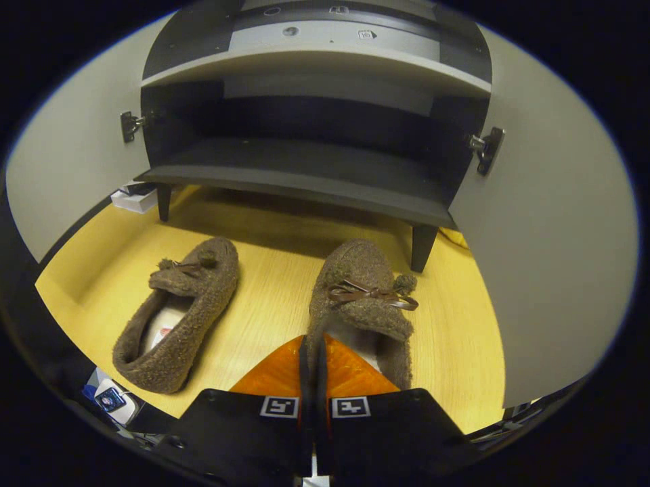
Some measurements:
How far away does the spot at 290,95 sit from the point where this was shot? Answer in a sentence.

The distance between the lens and the spot at 290,95 is 14.6 inches.

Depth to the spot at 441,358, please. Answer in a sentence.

From the lens, the spot at 441,358 is about 7.8 inches away.

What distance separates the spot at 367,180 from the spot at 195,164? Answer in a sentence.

As the crow flies, the spot at 367,180 to the spot at 195,164 is 9.9 inches.

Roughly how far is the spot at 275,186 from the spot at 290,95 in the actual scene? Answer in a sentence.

The distance of the spot at 275,186 from the spot at 290,95 is about 13.1 inches.

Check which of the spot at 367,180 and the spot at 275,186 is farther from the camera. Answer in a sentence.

In terms of distance to the camera, between the spot at 367,180 and the spot at 275,186 the larger belongs to the spot at 367,180.

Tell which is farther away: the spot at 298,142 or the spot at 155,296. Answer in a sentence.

Given the spot at 298,142 and the spot at 155,296, the farther one from the lens is the spot at 298,142.

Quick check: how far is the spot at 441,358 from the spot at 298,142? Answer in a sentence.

The spot at 441,358 and the spot at 298,142 sit about 18.2 inches from each other.

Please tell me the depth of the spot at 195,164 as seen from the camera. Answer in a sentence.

The spot at 195,164 has a depth from the camera of 10.2 inches.

